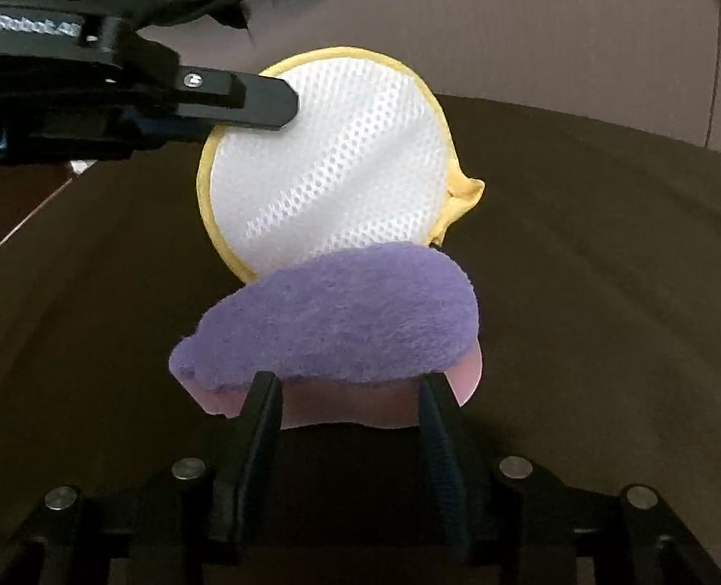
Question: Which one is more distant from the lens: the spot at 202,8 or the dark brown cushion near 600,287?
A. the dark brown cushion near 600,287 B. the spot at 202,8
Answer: B

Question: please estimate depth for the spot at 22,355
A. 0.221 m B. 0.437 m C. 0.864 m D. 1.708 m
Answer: A

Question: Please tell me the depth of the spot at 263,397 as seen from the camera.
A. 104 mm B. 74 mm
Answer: A

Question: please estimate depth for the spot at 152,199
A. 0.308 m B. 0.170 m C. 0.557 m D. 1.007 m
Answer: A

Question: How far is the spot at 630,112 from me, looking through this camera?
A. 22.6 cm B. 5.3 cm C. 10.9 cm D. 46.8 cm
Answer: A

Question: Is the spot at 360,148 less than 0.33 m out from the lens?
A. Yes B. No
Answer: A

